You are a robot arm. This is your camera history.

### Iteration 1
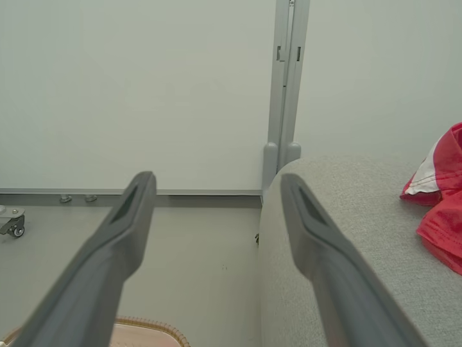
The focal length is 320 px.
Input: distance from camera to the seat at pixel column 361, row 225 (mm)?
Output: 392
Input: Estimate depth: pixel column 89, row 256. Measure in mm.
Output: 74

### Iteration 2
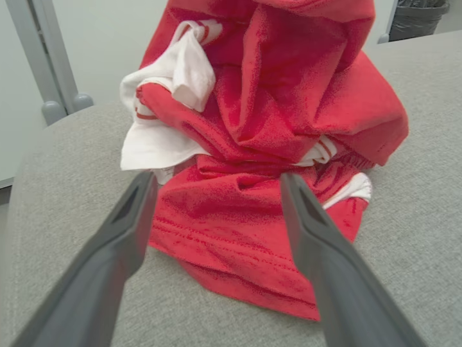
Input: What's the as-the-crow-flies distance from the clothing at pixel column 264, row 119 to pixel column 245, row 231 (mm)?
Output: 62
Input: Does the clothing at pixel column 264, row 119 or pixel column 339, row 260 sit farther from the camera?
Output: clothing at pixel column 264, row 119
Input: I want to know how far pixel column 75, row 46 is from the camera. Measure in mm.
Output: 596
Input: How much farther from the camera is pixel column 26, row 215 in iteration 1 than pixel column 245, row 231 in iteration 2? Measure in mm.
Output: 797
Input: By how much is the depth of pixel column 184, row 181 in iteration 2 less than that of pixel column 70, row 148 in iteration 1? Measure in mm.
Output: 711

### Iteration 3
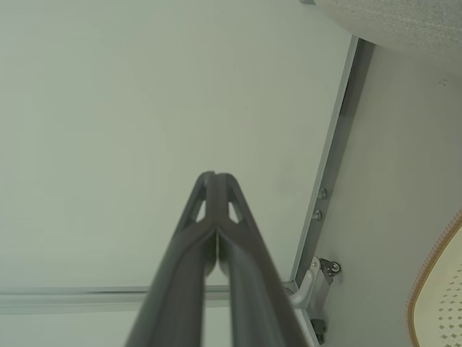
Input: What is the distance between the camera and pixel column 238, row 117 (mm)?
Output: 851
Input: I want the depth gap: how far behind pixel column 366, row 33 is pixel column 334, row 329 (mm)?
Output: 666
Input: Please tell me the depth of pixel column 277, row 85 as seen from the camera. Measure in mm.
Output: 822
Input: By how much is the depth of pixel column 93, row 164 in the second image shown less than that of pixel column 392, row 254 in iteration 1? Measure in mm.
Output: 64
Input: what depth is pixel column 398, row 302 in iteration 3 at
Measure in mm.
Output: 747
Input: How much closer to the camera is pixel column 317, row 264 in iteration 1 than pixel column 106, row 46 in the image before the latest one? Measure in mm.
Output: 545
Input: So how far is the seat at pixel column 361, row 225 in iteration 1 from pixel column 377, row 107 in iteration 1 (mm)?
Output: 576
